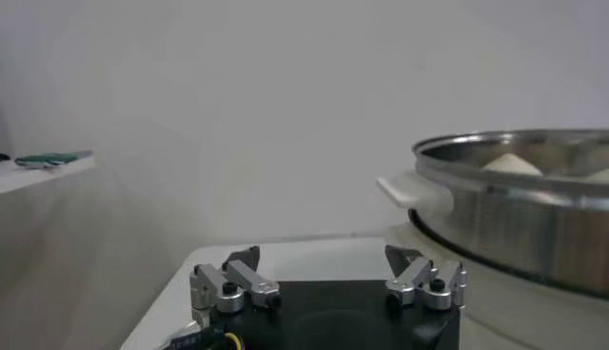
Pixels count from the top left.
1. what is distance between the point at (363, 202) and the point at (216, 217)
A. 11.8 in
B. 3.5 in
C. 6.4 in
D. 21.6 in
A.
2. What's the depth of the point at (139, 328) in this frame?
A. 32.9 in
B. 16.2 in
B.
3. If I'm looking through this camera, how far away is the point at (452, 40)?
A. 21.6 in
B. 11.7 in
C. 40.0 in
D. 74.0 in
A.
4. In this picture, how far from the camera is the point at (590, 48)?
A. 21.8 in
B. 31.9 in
A.
